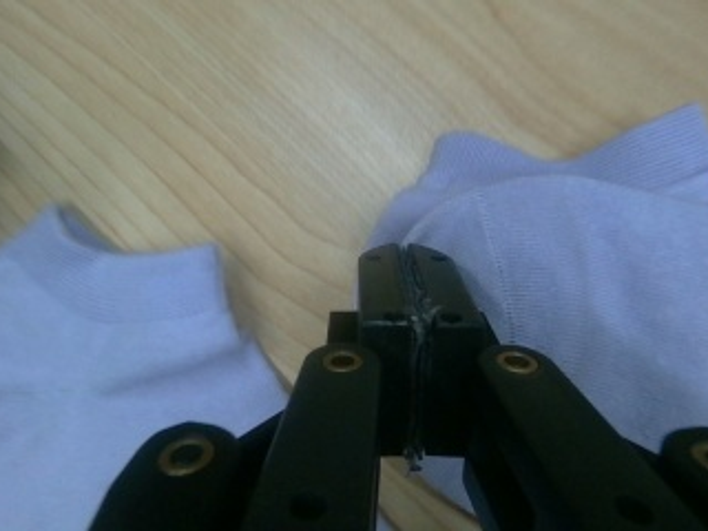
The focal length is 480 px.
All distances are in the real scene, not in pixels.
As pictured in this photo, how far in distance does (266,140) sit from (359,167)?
2.9 cm

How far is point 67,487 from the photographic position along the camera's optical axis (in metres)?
0.116

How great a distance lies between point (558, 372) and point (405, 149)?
88 mm

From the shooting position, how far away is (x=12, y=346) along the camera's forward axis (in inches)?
4.94

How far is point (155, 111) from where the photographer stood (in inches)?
5.85

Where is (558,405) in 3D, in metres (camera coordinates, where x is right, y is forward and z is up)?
(0.026, 0.062, -0.018)

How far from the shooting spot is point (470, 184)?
11.9 centimetres

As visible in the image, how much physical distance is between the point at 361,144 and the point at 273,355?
0.215 ft

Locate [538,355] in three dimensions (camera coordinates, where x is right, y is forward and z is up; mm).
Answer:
(28, 74, -14)

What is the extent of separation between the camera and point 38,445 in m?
0.119

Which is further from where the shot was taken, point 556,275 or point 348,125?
point 348,125

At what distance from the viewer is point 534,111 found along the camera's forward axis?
14.3 centimetres

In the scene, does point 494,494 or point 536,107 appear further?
point 536,107

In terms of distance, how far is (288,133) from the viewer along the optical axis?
144mm

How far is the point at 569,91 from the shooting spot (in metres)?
0.144

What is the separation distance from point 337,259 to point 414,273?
0.040 metres

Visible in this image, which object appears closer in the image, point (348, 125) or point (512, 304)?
point (512, 304)

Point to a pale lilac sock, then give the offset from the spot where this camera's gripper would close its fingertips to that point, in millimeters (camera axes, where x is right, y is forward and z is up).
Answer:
(74, 355), offset (-81, 10, -17)
